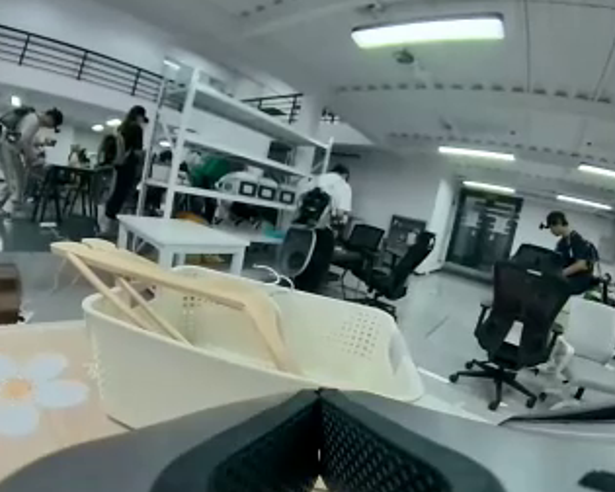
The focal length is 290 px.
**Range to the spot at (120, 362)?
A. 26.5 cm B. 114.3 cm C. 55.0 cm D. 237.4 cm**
A

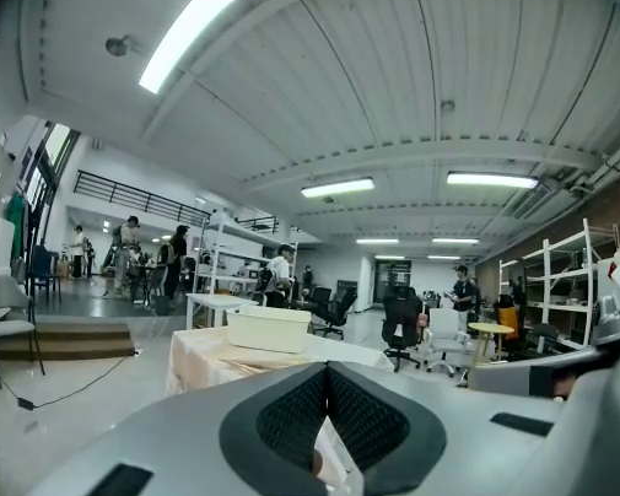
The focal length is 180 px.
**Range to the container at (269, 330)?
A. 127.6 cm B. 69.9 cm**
B

